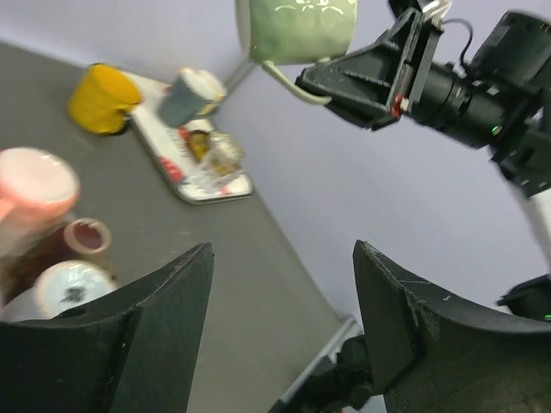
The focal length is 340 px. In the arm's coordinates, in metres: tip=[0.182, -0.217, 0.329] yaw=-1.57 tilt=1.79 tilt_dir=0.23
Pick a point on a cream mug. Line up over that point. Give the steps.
Cream mug: pixel (281, 32)
Going straight down, the gripper lands: below the picture
Offset right in the picture ≈ -0.052 m
Offset up in the picture ≈ 0.189 m
Picture right, in the arm's axes = (cos(yaw), sin(yaw)) = (cos(-1.57), sin(-1.57)) = (0.001, -1.000)
Picture up, in the arm's axes = (-sin(yaw), cos(yaw)) = (1.000, 0.001)
Move = offset right × picture right + offset up × picture up = -0.052 × (0.001, -1.000) + 0.189 × (1.000, 0.001) = (0.189, 0.052) m
Goal = tip + move = (0.182, -0.217) + (0.189, 0.052) = (0.371, -0.165) m
Distance to move = √(0.189² + 0.052²) = 0.196 m
Lined up to begin with (within 0.02 m)? 0.196 ≥ 0.02, so no
